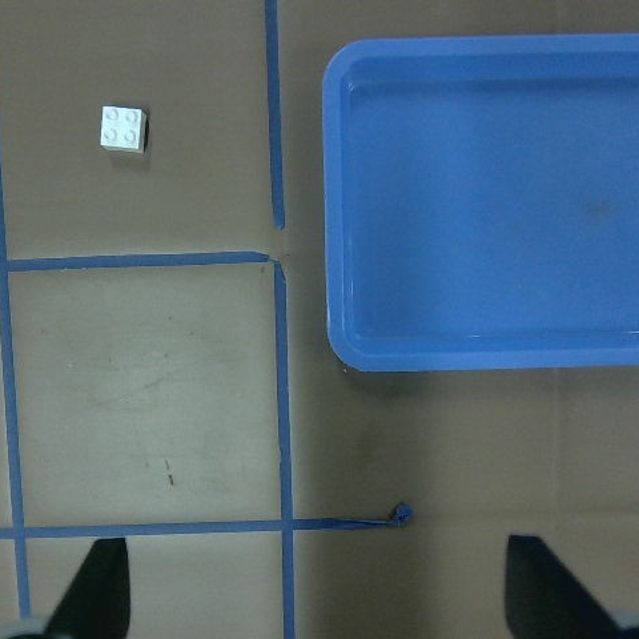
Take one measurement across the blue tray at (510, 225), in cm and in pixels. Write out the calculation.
Real size ≈ 26.2 cm
Opposite edges: (508, 38), (515, 366)
Size in the image = √((515 - 508)² + (366 - 38)²) = 328 px
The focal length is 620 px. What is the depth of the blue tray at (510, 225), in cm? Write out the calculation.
Distance from the camera = focal length · real size / size in the image = 620 · 26.2 / 328 = 49.5 cm
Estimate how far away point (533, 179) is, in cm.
52.3
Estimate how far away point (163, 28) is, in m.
0.518
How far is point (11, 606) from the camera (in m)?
0.558
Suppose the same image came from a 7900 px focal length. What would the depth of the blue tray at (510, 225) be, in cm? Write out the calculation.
Distance from the camera = focal length · real size / size in the image = 7900 · 26.2 / 328 = 631.0 cm
